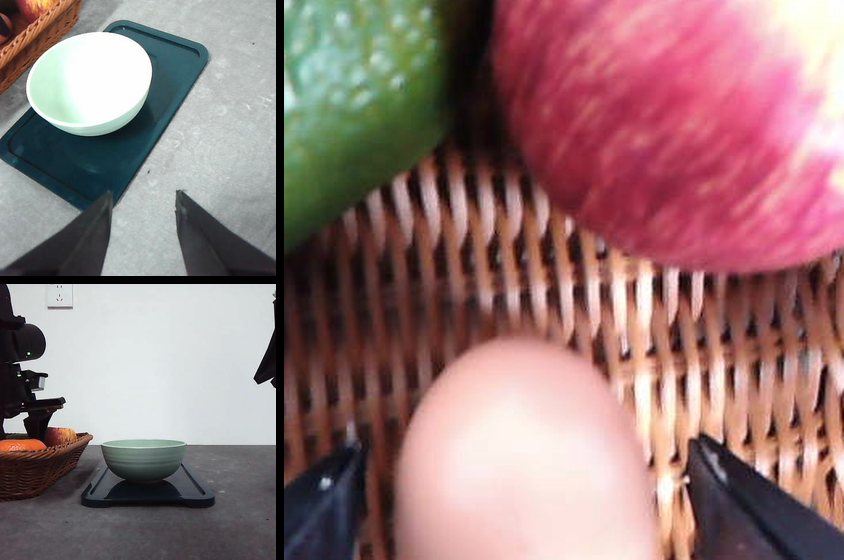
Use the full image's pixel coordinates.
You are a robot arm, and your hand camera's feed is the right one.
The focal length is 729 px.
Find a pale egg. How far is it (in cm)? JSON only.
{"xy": [522, 511], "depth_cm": 10.7}
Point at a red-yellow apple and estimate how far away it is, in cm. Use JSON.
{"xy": [756, 60], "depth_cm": 7.2}
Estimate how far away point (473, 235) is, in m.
0.140
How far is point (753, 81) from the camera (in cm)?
7.3
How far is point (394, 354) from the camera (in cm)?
14.1
